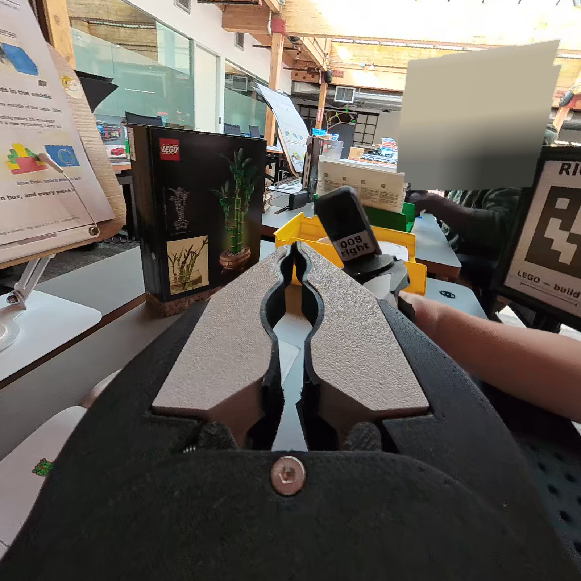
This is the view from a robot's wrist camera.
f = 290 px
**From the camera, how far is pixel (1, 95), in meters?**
About 0.285 m

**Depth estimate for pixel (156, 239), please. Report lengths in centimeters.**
About 39.5 cm

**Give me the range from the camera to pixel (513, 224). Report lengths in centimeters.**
About 60.1 cm

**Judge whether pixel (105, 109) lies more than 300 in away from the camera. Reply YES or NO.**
NO

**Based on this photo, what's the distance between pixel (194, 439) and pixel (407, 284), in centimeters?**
About 22.4 cm

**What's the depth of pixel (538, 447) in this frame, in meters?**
About 0.299 m

